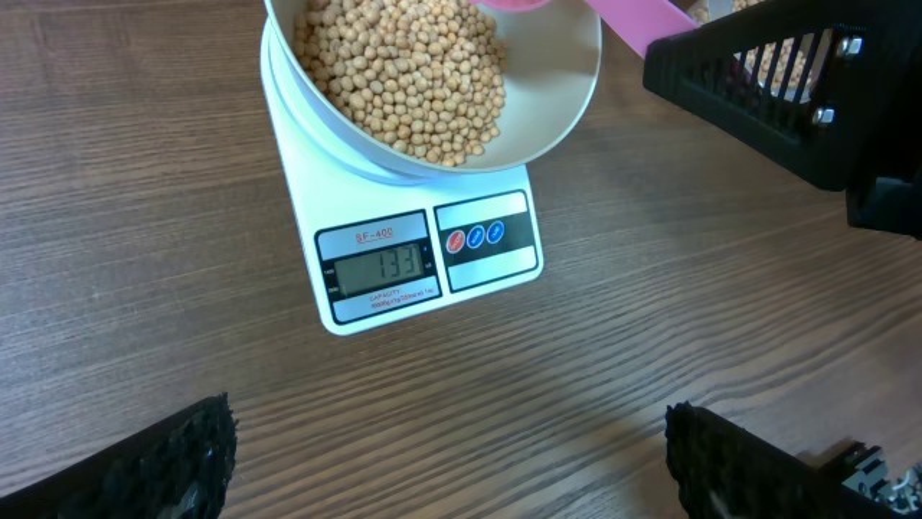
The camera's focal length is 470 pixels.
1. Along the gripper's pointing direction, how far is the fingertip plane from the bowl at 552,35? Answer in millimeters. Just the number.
230
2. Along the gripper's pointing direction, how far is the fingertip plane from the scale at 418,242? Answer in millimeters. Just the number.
190
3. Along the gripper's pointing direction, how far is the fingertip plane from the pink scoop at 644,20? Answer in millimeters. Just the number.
129
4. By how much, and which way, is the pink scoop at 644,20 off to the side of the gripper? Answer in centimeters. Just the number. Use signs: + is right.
7.0
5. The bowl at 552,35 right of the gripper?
yes
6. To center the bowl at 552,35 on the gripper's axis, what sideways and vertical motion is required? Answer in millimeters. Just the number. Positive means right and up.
[52, 71]
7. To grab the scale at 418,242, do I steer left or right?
left
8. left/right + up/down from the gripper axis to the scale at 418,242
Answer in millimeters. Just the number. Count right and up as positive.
[-27, -44]
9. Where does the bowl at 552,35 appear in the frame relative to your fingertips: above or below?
above
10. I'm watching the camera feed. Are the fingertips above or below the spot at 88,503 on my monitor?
above
